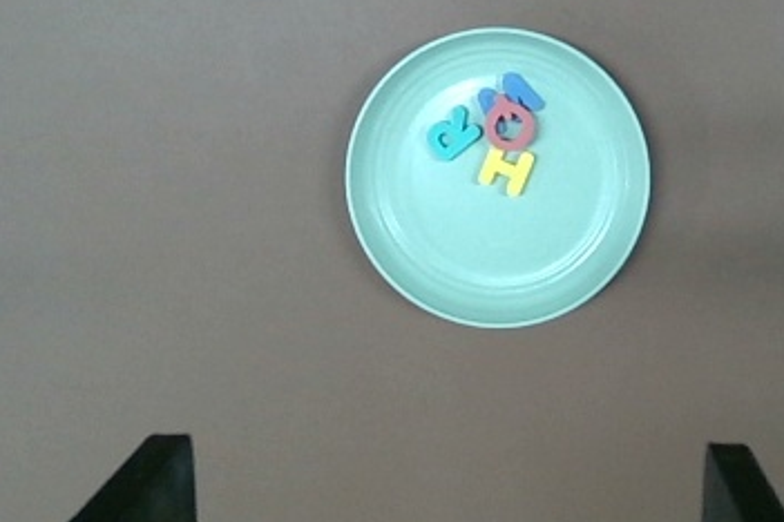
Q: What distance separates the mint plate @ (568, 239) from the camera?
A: Looks like 0.591 metres.
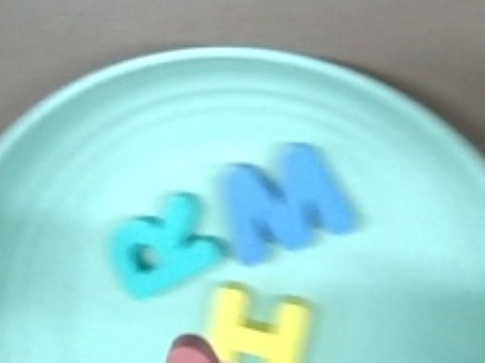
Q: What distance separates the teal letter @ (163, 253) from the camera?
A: Looks like 0.273 metres.
